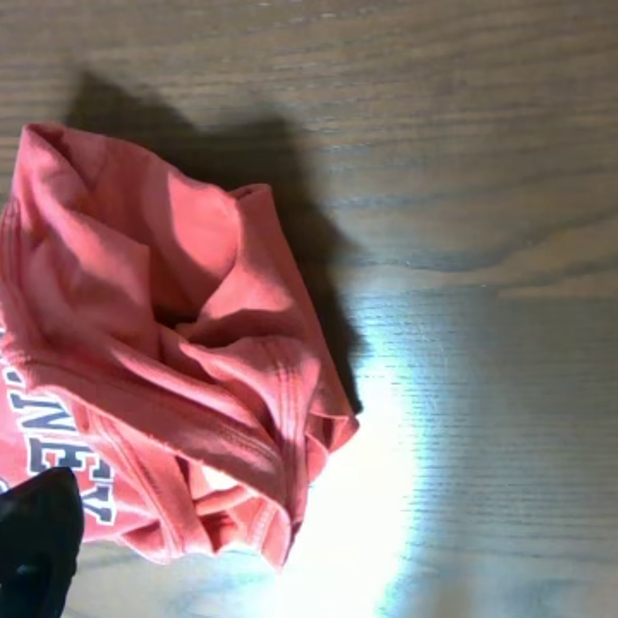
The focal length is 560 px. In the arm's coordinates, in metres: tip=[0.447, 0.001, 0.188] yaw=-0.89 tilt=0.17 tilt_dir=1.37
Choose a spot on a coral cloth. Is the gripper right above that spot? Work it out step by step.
Coral cloth: pixel (126, 363)
Going straight down, the gripper lands at: (396, 261)
Offset right in the image: about -0.108 m
Offset up in the image: about -0.030 m
Image right, in the arm's axes = (cos(yaw), sin(yaw)) = (cos(-0.89), sin(-0.89)) = (0.629, -0.777)
Image up, in the arm's axes = (-sin(yaw), cos(yaw)) = (0.777, 0.629)
Move = offset right * image right + offset up * image up = -0.108 * (0.629, -0.777) + (-0.030) * (0.777, 0.629) = (-0.091, 0.065) m
Target = tip + move = (0.447, 0.001) + (-0.091, 0.065) = (0.356, 0.066) m
Length of the move = sqrt((-0.091)^2 + 0.065^2) = 0.112 m
Lined up (within 0.02 m)? 0.112 >= 0.02, so no
